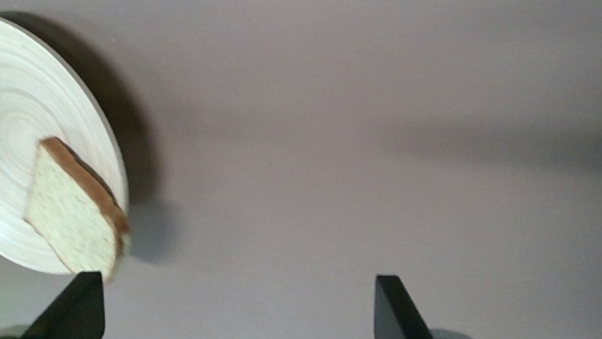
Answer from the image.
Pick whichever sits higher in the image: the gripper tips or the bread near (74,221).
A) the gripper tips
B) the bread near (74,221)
B
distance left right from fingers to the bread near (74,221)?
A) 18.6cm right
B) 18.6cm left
B
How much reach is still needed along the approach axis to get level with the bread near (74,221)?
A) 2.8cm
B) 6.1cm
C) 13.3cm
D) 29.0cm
D
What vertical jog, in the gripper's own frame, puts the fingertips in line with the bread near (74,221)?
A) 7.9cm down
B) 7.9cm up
A
